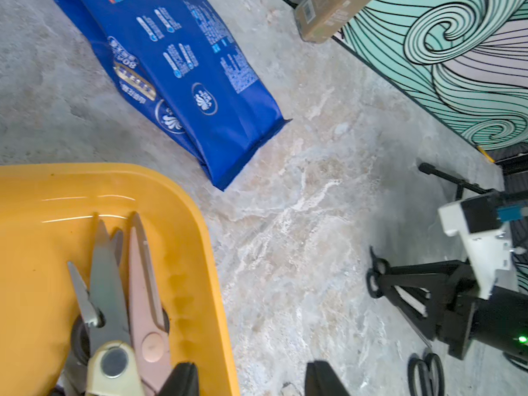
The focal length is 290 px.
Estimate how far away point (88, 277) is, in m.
0.202
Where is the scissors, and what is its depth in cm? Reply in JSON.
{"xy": [148, 318], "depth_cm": 20.1}
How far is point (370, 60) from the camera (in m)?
0.499
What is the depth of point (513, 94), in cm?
55.2
